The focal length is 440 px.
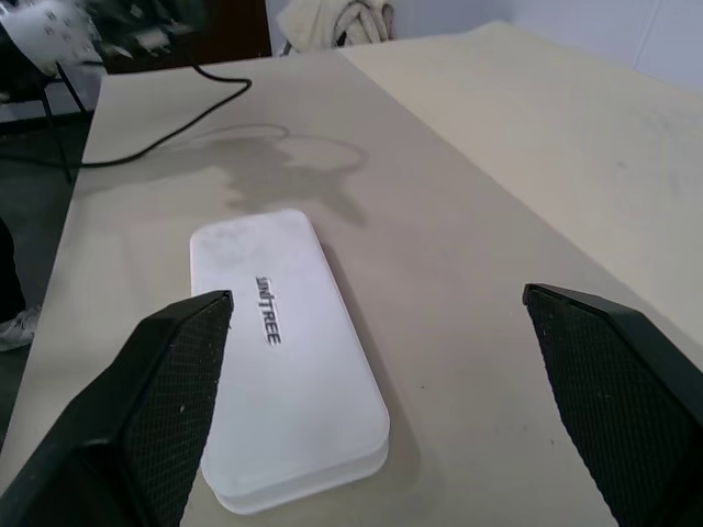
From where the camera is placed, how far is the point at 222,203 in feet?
1.252

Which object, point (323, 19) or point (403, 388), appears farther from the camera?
point (323, 19)

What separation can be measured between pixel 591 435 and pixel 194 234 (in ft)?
0.944

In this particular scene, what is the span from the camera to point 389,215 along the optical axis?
363 mm

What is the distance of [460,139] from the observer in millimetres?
476

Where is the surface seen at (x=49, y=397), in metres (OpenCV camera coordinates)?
(-0.170, 0.078, 0.247)

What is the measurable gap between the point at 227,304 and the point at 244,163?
35.4 centimetres

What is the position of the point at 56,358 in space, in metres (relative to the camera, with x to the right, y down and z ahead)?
(-0.180, 0.060, 0.267)

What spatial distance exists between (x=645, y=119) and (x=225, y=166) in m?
0.488

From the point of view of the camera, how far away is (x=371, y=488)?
202mm

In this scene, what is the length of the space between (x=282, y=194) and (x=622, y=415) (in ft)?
1.141

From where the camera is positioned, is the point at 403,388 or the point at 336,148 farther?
the point at 336,148

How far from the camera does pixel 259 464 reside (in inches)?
7.51

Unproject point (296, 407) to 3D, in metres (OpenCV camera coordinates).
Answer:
(-0.024, 0.071, 0.211)

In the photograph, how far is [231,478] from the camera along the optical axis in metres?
0.186

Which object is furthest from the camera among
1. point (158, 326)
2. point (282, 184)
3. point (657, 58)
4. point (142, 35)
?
point (657, 58)

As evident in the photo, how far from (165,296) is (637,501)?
0.981 feet

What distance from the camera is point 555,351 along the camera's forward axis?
0.089 metres

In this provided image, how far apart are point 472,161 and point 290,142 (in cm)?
19.1

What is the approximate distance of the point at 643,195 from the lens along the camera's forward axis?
1.292 feet

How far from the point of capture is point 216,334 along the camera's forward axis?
3.68 inches

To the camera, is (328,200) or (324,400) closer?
(324,400)

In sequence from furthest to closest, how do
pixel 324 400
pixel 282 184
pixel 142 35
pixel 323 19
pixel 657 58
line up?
pixel 323 19, pixel 657 58, pixel 282 184, pixel 142 35, pixel 324 400
